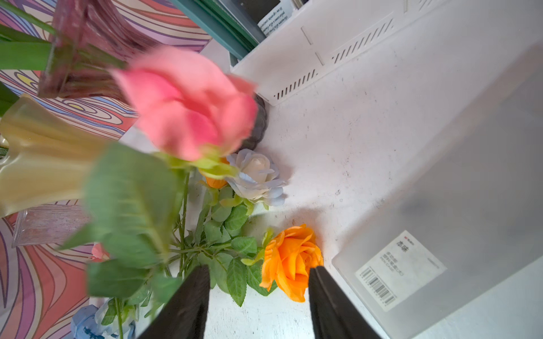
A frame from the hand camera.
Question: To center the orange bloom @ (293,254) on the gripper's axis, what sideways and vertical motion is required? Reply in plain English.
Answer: To center the orange bloom @ (293,254) on the tool axis, the gripper moves 2.8 cm to the right and 6.4 cm down.

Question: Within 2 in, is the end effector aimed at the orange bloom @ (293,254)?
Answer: no

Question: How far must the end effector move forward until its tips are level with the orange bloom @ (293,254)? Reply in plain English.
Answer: The forward offset of the orange bloom @ (293,254) from the gripper's fingertips along the gripper's pointing direction is 6.8 cm.

